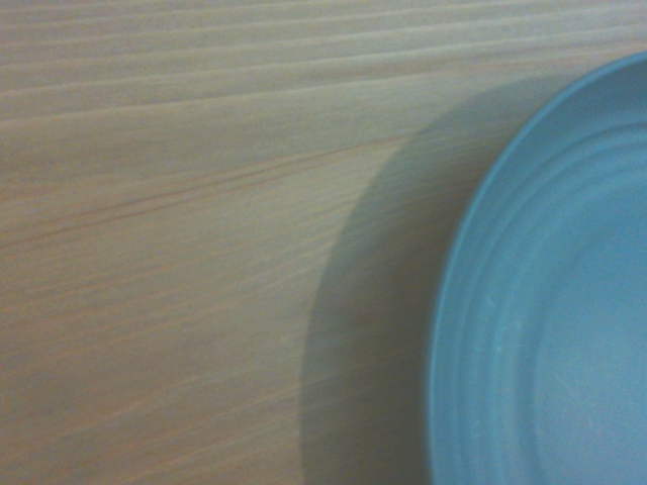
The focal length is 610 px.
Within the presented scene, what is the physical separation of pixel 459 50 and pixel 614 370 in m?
0.098

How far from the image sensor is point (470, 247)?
0.148m

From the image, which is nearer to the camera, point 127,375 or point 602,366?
point 127,375

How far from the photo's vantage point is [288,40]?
0.528 feet

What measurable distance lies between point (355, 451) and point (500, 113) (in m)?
0.102

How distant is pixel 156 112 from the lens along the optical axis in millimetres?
147

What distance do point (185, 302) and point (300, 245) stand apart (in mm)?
31

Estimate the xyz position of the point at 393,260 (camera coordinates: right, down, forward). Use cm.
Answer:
(1.9, 0.3, 15.9)

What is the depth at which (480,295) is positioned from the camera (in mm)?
153

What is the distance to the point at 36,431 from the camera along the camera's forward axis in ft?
0.418

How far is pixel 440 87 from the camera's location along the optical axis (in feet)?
0.565

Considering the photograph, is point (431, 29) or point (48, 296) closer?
point (48, 296)

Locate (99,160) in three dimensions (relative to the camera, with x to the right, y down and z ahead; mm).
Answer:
(-51, -21, 141)

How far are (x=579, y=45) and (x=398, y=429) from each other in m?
0.129

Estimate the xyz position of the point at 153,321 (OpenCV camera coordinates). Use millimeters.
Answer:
(-38, 16, 138)

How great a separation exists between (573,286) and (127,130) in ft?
0.399

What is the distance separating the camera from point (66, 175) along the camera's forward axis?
0.456 feet

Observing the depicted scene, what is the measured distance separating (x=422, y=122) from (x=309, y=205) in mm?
41

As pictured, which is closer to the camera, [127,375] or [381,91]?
[127,375]

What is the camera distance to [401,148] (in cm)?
16.5

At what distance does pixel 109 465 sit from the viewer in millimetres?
130
